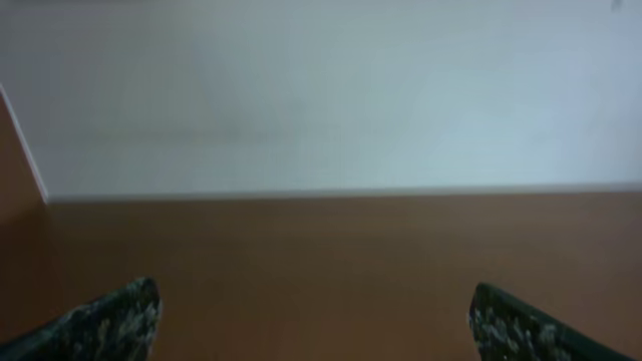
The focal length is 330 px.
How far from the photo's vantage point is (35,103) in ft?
1.928

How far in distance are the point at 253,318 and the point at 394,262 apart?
202mm

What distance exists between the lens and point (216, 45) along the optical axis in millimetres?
548

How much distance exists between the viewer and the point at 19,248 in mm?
497

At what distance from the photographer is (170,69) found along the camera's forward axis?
56.3cm

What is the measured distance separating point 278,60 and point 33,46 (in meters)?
0.419

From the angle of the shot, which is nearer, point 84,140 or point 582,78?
point 582,78

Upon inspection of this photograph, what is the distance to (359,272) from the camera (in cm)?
42.9

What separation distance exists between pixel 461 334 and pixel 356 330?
0.353 feet

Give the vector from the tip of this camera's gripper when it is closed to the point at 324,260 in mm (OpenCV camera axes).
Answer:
(4, 77, 361)

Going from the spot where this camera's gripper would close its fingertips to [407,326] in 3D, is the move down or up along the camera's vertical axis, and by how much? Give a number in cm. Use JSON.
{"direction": "down", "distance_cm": 12.0}

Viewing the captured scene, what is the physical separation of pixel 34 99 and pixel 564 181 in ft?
3.321

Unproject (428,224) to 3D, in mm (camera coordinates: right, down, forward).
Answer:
(179, 72, 544)

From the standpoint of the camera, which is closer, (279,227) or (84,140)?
(279,227)

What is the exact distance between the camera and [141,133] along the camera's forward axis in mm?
607

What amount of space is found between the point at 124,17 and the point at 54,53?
0.146 meters

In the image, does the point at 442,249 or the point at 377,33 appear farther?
the point at 377,33

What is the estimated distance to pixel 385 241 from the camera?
1.633 ft

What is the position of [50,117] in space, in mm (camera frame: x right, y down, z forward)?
(-503, -117, 597)

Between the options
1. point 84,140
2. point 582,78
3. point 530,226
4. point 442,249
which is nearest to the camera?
point 442,249

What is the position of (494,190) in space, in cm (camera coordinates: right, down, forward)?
(34.2, 1.8, 64.4)

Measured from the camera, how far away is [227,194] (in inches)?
25.65

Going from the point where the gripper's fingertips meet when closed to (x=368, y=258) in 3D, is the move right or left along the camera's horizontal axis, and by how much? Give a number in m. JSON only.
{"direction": "right", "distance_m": 0.066}

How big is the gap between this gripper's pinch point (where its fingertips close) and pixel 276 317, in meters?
0.292

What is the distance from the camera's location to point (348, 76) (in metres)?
0.567

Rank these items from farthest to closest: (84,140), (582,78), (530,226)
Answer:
1. (84,140)
2. (582,78)
3. (530,226)

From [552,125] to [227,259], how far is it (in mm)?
614
